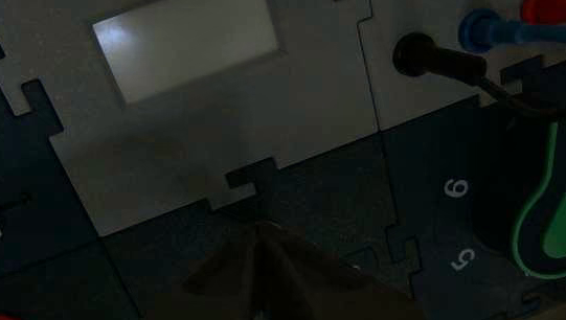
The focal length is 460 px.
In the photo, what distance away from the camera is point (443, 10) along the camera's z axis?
5.65 inches

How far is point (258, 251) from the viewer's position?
0.404 ft

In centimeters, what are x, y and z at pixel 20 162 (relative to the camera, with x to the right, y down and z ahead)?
(-7.5, 0.1, 12.1)

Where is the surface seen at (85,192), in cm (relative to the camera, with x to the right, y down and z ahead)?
(-5.9, 1.0, 12.9)

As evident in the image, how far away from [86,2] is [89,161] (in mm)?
44

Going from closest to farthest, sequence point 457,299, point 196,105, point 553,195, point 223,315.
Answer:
point 223,315
point 196,105
point 553,195
point 457,299

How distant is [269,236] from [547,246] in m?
0.098

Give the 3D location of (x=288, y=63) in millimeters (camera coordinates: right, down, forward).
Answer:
(1, -29, 135)

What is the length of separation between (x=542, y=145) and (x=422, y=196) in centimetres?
3.9

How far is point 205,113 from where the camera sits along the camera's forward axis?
0.434 feet

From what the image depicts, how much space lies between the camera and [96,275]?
0.139 m

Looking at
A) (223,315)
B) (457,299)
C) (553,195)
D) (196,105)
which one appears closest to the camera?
(223,315)

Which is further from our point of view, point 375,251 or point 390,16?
point 375,251

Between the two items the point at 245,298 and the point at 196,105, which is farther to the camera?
the point at 196,105

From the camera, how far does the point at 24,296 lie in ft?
0.441

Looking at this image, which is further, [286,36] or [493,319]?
[493,319]

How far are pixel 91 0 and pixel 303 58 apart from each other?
0.061 m

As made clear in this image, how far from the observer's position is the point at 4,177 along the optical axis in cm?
12.1

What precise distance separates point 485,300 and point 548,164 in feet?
0.224

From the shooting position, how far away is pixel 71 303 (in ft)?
0.458

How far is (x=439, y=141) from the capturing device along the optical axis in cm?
15.9

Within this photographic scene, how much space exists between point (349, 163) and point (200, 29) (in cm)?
6.4

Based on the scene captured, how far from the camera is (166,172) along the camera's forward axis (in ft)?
0.442
